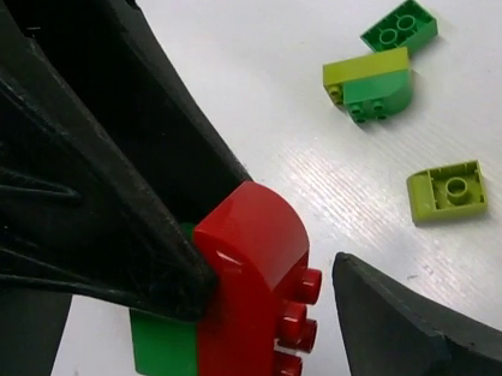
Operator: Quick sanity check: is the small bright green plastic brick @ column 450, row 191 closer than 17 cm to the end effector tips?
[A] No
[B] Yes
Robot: A
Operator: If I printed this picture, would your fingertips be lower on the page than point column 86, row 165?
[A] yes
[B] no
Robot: A
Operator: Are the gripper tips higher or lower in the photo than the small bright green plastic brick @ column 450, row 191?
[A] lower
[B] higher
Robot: A
